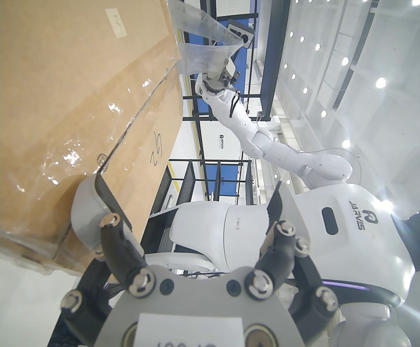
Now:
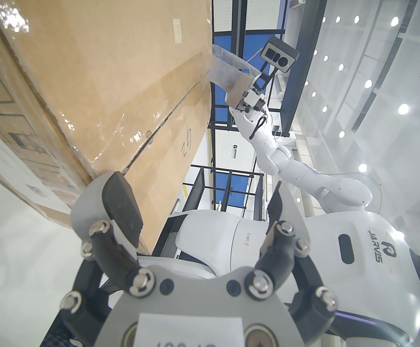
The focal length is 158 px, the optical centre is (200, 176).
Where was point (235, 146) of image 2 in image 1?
[221, 135]
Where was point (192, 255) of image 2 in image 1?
[187, 247]
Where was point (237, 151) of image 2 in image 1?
[224, 141]
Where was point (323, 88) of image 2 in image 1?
[302, 69]
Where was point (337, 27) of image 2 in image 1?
[310, 6]
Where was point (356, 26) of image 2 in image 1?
[329, 4]
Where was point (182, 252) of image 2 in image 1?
[177, 245]
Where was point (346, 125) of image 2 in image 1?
[326, 104]
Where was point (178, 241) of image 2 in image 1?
[172, 235]
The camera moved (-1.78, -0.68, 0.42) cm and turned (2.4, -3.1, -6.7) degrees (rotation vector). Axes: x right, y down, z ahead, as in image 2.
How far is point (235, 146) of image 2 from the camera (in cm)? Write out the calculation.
In image 1: (221, 135)
Lens distortion: small
Without the rotation = (221, 135) rotated by (-2.4, 3.1, 6.7) degrees = (234, 145)
Parallax in x = 234 - 235 = -1 px, too small to triangulate
Estimated depth ≈ 351.4 cm
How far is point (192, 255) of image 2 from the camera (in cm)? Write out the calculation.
In image 1: (187, 247)
Lens distortion: small
Without the rotation = (187, 247) rotated by (-2.4, 3.1, 6.7) degrees = (187, 253)
Parallax in x = 187 - 192 = -5 px, too small to triangulate
Estimated depth ≈ 48.0 cm
